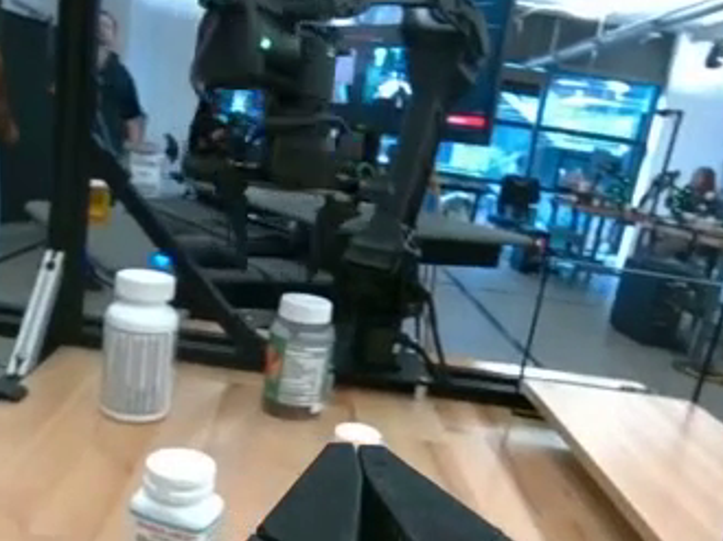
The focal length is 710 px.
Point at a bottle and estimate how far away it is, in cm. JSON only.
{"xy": [141, 318], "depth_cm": 61.5}
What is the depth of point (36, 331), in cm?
74.6
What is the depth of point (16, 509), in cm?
48.3
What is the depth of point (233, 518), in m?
0.511
